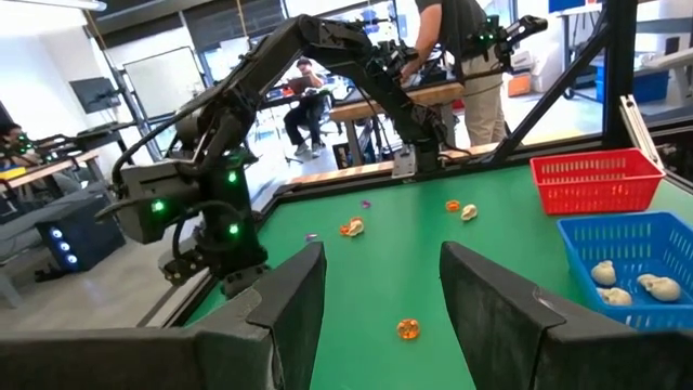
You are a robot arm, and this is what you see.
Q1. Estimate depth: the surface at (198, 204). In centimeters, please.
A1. 37.7

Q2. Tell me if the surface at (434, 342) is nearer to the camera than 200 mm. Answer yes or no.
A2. No

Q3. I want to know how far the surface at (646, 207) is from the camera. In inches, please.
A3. 18.7

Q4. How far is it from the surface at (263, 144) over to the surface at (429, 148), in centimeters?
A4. 368.1

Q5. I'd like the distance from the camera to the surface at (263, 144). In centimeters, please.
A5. 419.8

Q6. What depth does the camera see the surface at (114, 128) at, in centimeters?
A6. 332.9

